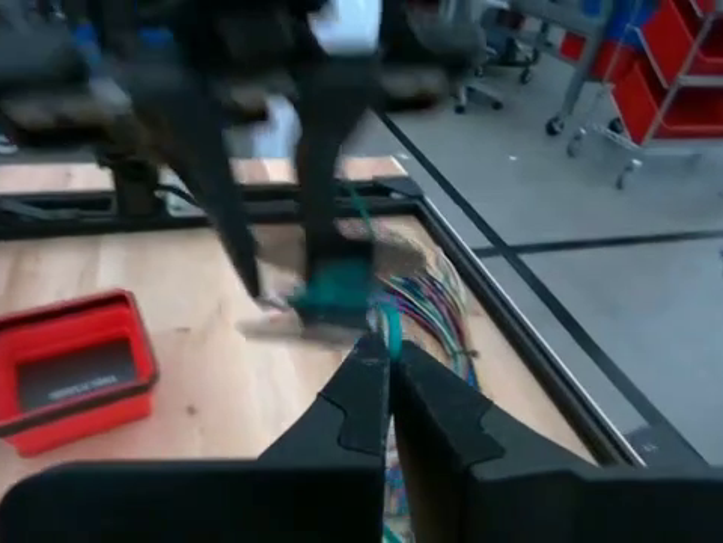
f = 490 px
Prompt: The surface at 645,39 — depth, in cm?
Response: 265.5

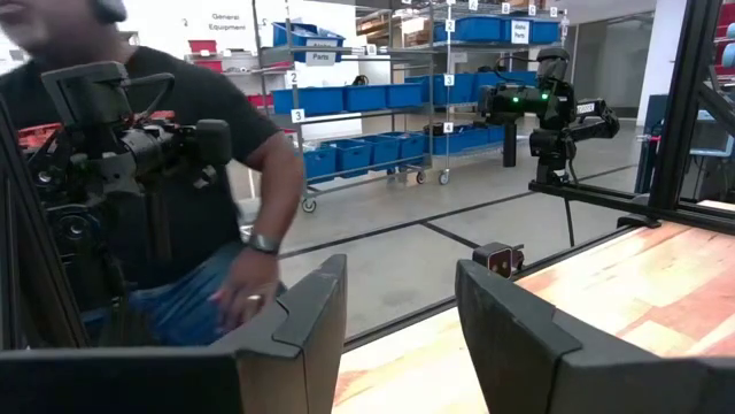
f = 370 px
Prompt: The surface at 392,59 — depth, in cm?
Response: 352.1

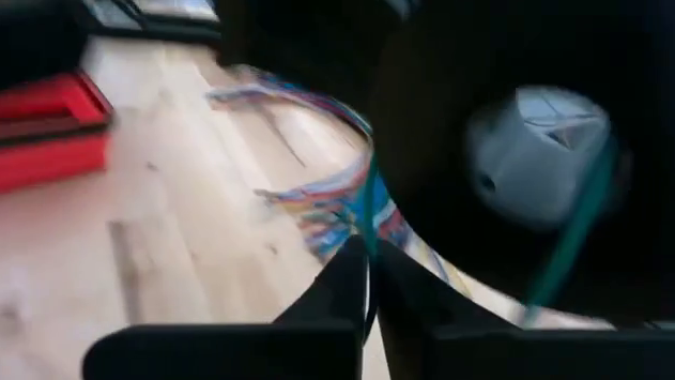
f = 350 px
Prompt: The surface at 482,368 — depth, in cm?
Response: 4.2

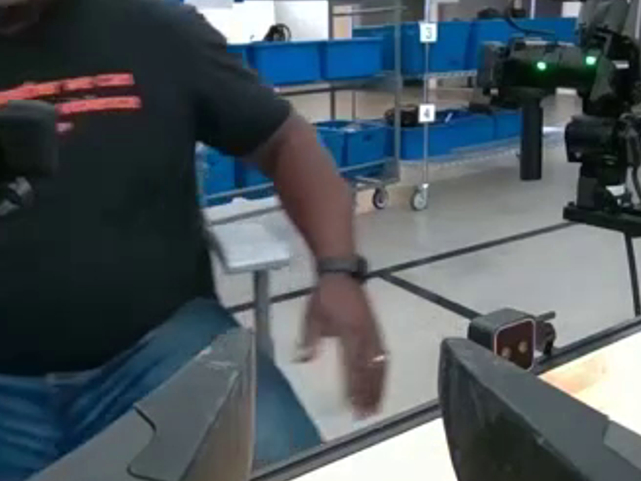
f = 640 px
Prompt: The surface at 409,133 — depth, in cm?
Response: 345.3

